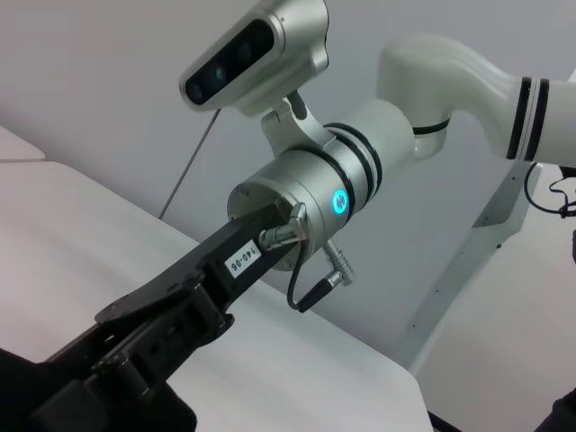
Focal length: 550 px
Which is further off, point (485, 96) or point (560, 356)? Point (560, 356)
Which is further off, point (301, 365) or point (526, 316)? Point (526, 316)
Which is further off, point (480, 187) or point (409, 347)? Point (409, 347)
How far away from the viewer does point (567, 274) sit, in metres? Approx. 2.18 meters
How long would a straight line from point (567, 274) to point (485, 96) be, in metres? Approx. 2.02 meters
